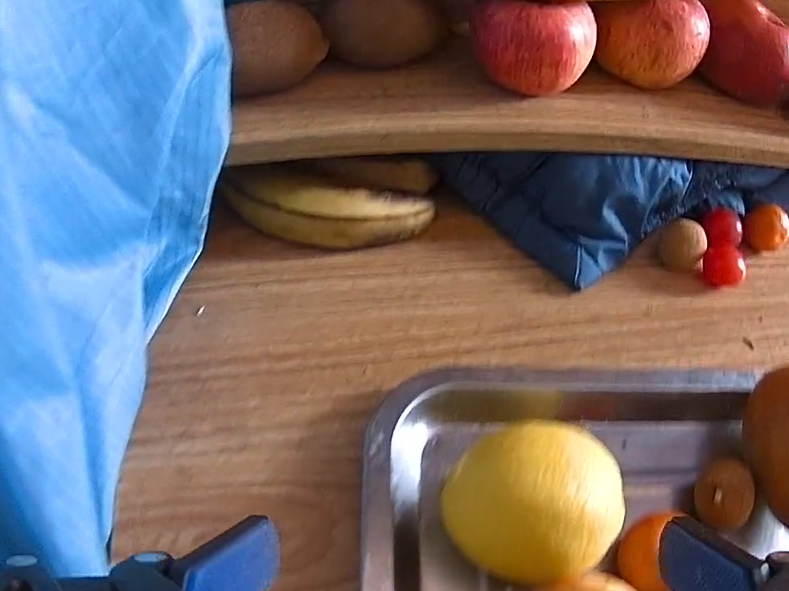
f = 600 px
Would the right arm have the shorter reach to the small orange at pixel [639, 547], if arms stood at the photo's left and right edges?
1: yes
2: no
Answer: 1: yes
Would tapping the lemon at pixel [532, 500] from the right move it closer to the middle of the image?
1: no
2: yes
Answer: 2: yes
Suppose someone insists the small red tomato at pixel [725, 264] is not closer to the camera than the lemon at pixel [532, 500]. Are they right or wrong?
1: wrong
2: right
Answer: 2: right
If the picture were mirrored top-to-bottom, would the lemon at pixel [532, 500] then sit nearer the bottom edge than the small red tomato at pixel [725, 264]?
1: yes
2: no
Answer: 2: no
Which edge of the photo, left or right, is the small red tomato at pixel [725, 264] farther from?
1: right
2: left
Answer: 2: left
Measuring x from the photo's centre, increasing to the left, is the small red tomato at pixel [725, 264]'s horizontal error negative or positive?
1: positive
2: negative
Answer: 2: negative
